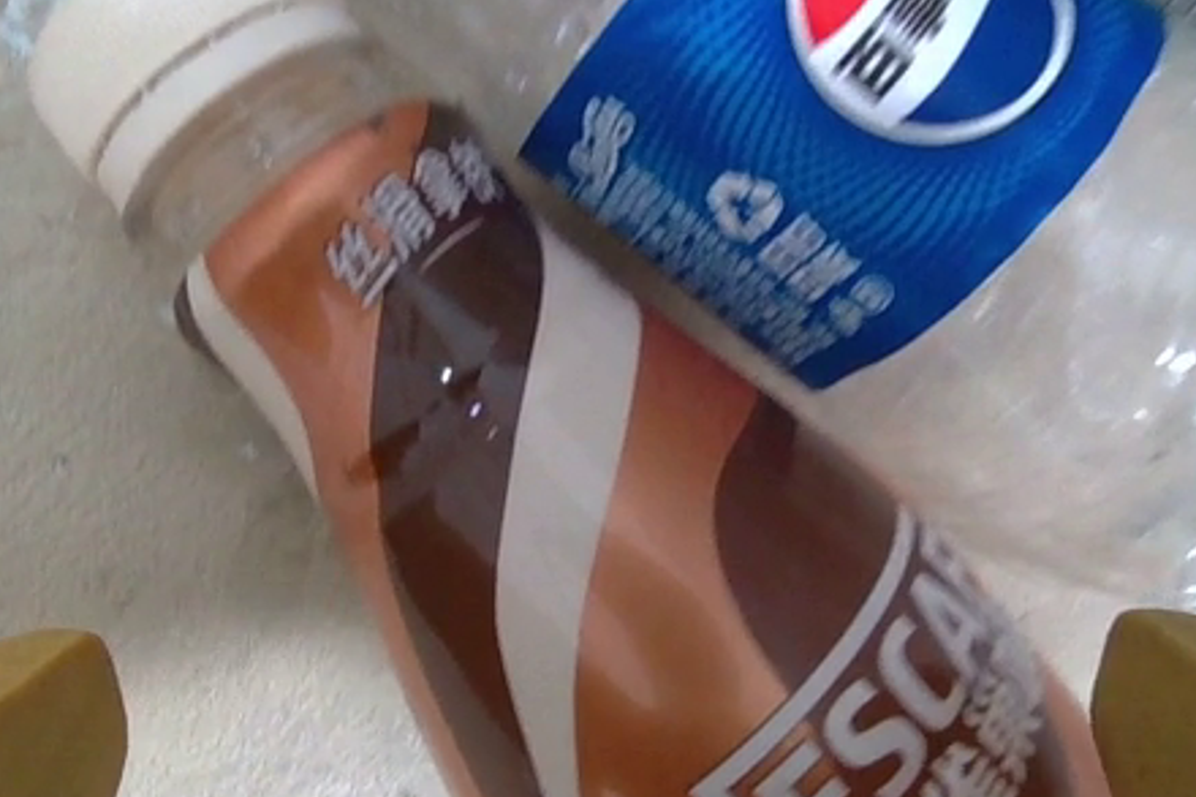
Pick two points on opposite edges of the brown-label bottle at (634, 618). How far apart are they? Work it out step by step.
Actual size ≈ 4.7 cm
Edge pixels: (446, 769), (839, 454)
Apparent size = √((839 - 446)² + (769 - 454)²) = 504 px
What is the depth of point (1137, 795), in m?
0.086
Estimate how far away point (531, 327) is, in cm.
9.5
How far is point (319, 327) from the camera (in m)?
0.094
